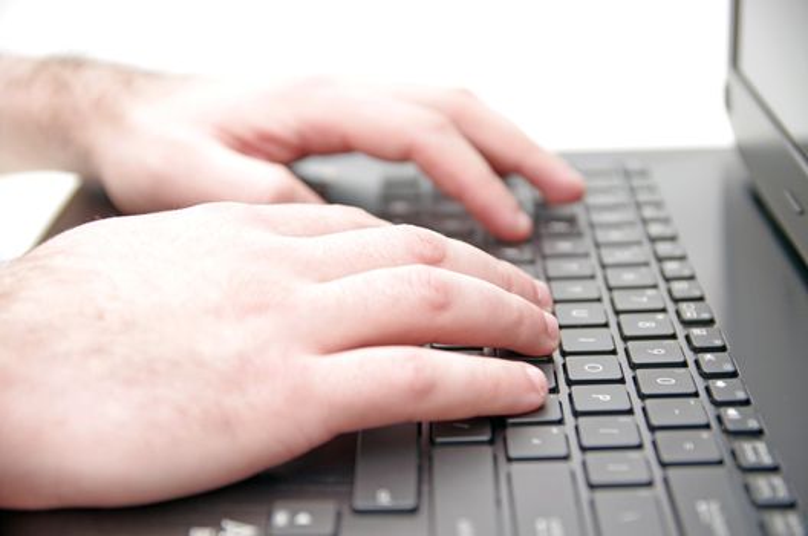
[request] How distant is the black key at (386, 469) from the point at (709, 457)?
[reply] 3.3 inches.
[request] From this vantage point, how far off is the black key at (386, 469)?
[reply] 15.4 inches.
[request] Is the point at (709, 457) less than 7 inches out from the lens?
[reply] No.
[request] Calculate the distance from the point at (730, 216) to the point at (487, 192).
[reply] 3.4 inches.
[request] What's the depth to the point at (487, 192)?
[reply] 20.2 inches.
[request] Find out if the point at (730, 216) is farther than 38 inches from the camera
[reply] No.
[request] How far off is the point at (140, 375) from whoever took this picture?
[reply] 15.4 inches.
